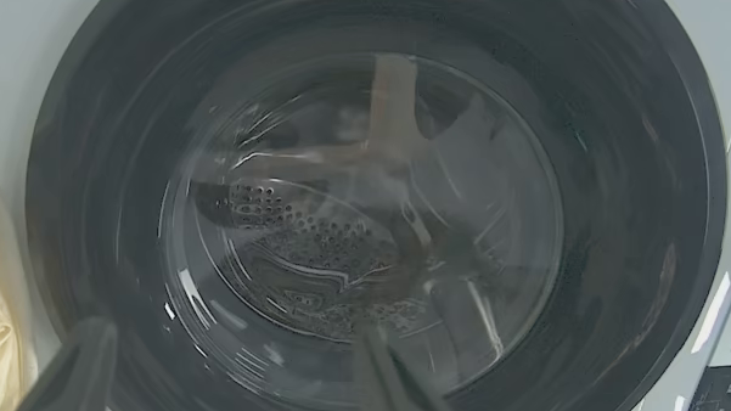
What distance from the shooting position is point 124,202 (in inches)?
16.69

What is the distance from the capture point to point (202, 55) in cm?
38.8

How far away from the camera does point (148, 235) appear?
0.445 metres

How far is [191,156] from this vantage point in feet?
1.446

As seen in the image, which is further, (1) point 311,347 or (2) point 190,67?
(1) point 311,347

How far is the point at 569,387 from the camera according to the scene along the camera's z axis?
1.543ft

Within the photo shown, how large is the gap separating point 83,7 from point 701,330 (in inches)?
19.63

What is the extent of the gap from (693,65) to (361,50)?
189mm

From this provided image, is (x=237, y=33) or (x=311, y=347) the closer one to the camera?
(x=237, y=33)

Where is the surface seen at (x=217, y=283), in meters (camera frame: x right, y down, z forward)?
(-0.126, 0.067, 0.496)

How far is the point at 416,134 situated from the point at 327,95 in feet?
0.230

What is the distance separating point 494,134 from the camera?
44.6 centimetres

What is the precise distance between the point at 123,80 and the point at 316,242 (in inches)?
7.78

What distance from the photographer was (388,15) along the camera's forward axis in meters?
0.392

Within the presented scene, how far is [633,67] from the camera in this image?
1.254ft

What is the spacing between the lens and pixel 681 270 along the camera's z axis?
0.427 m

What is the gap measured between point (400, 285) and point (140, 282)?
212 millimetres

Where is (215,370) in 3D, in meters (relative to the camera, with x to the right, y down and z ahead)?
(-0.128, 0.142, 0.493)

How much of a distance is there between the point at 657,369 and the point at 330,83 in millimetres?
302

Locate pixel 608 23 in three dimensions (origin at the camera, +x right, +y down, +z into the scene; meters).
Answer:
(0.132, -0.099, 0.374)
